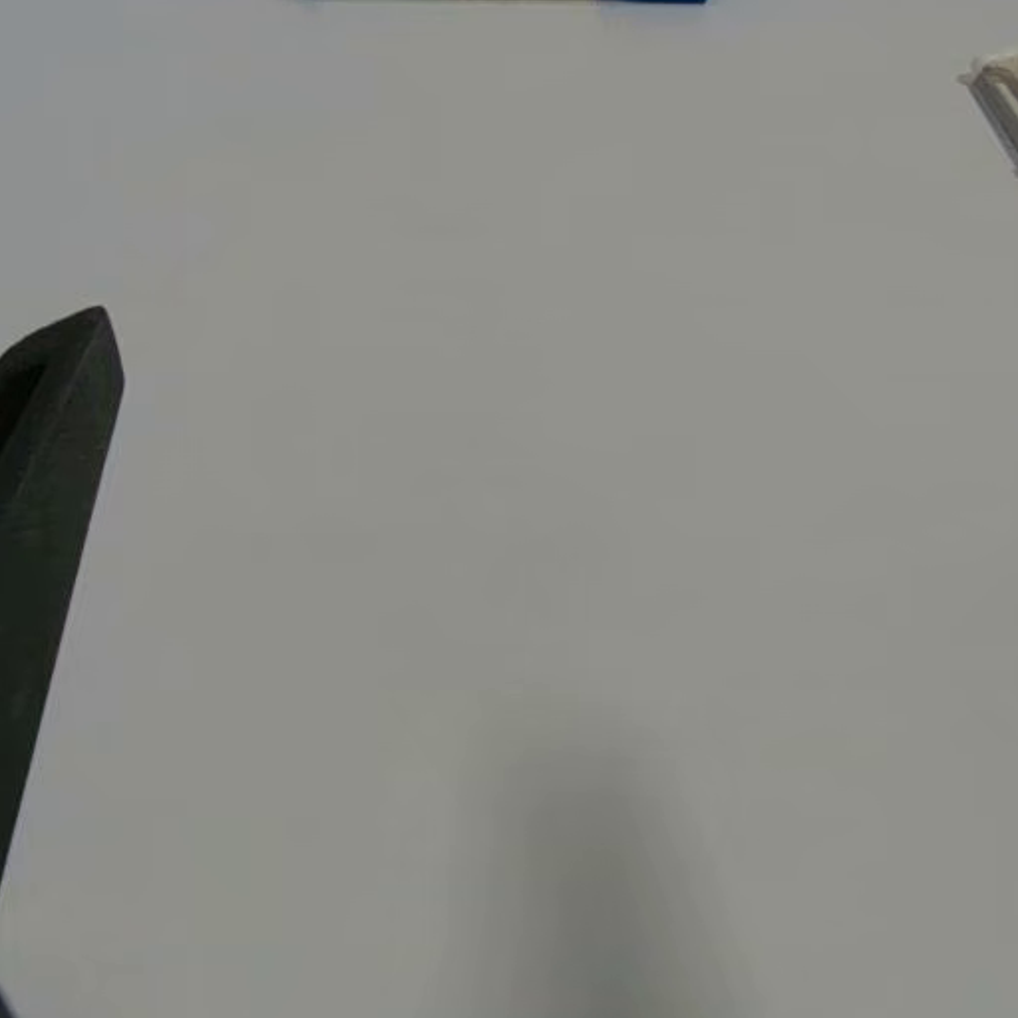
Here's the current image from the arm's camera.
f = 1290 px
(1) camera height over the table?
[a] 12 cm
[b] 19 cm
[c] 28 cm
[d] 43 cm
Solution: b
